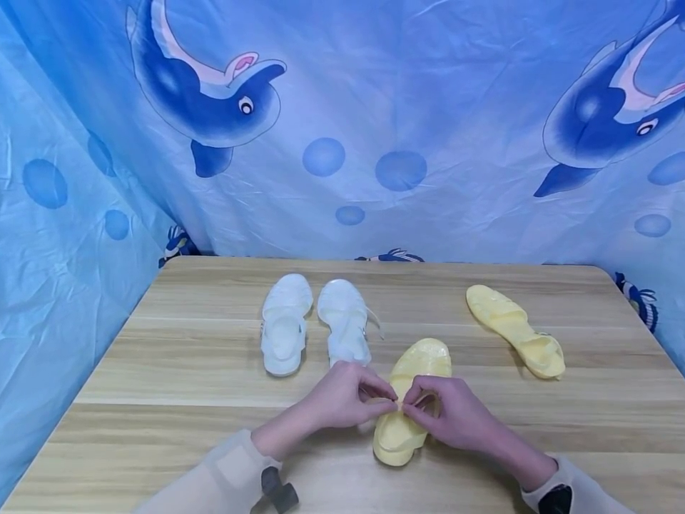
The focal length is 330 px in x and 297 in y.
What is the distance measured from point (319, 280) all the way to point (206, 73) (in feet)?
1.498

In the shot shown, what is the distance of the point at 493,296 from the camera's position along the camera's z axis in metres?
0.650

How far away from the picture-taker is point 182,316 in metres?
0.658

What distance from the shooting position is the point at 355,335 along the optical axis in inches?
22.39

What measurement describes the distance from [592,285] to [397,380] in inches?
19.69

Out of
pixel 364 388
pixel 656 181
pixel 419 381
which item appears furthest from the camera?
pixel 656 181

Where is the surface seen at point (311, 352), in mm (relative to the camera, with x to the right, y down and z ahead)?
(-54, 189, 593)

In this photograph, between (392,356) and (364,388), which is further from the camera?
(392,356)

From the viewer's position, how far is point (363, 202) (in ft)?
2.045

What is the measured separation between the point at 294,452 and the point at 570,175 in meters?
0.664

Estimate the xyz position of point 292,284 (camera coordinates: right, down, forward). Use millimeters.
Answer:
(-100, 63, 682)

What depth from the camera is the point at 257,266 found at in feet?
2.478

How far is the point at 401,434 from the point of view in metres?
0.472

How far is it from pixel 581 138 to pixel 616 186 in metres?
0.155

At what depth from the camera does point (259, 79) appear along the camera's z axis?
0.483 metres

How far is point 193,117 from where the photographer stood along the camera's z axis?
1.781ft

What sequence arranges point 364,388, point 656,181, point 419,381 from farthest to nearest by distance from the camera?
1. point 656,181
2. point 364,388
3. point 419,381

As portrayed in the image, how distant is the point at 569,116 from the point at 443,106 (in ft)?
0.659

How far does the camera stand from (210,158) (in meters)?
0.595

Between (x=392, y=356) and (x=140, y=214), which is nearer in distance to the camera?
(x=392, y=356)

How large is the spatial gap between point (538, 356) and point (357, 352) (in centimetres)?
30.6

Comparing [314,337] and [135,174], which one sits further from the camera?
[135,174]

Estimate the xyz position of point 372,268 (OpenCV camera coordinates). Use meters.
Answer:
(0.068, 0.029, 0.743)
